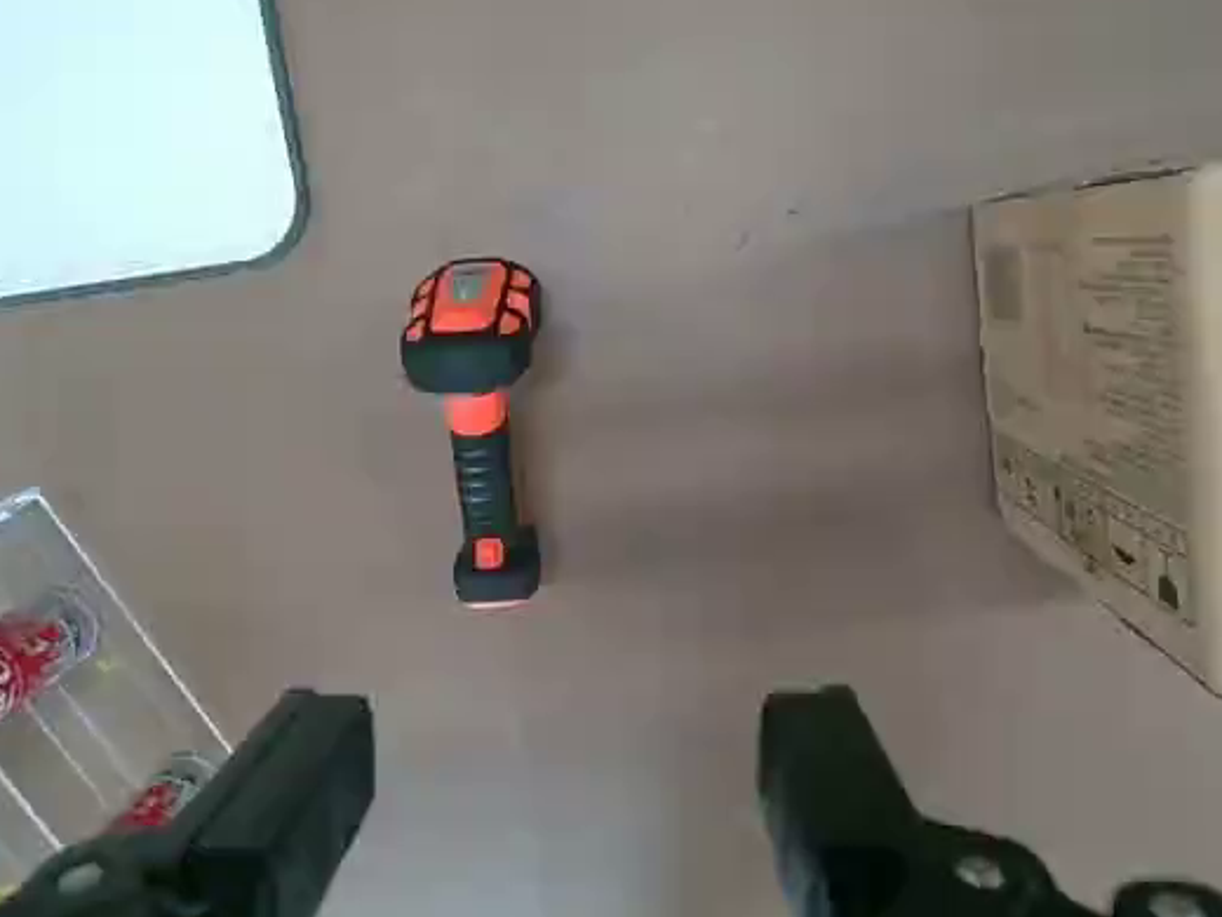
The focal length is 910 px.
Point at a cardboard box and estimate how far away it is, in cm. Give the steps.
Location: (1178, 318)
Endpoints: (1175, 172), (1175, 657)
Apparent size = 657 - 172 = 485 px
Real size: about 19.5 cm
Depth = focal length * real size / apparent size = 910 * 19.5 / 485 = 36.6 cm
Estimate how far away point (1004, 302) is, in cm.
50.5
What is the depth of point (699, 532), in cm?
58.1
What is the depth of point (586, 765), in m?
0.61
